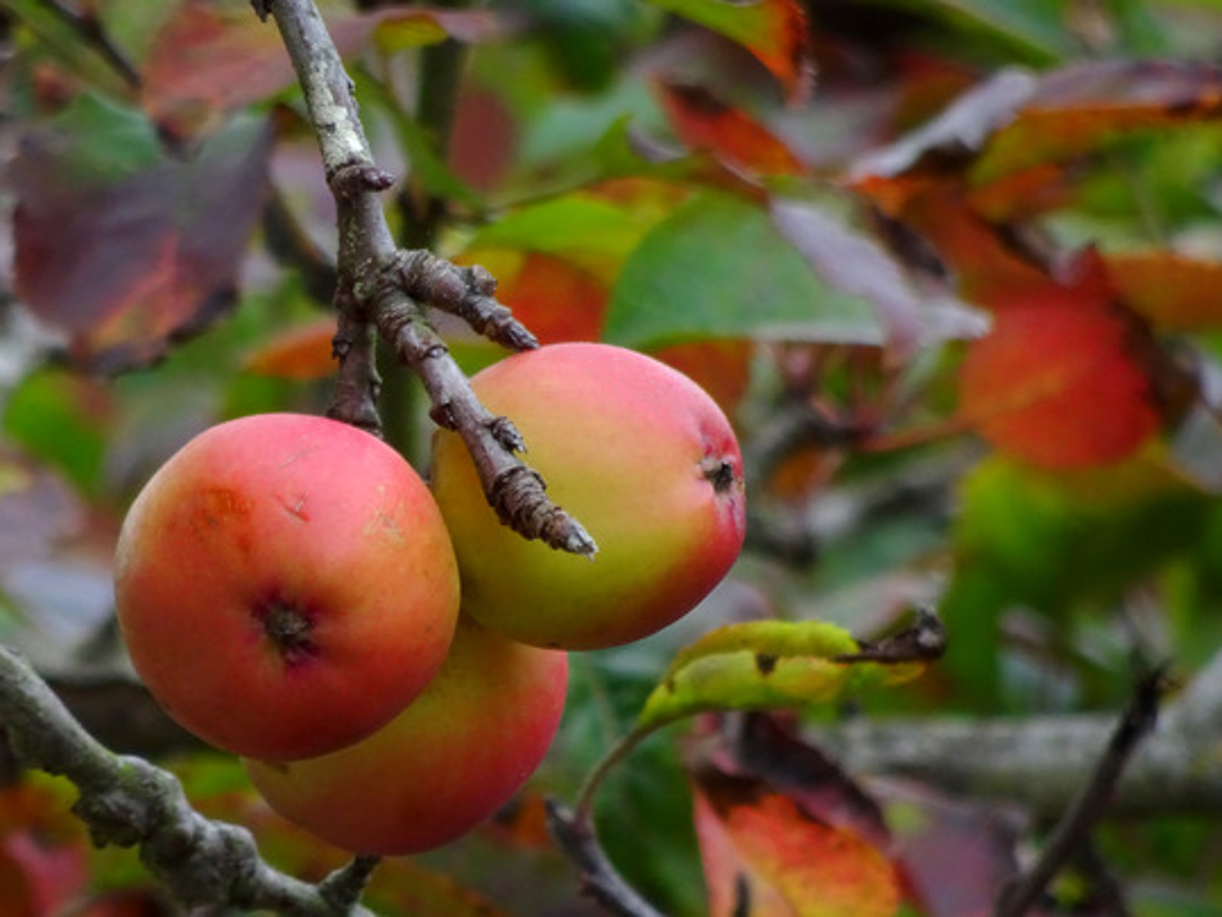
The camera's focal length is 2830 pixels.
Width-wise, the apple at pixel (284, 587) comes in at 1.4 inches.
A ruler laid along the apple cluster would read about 2.6 inches.
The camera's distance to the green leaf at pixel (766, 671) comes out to 14.3 inches.
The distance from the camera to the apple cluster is 11.4 inches.
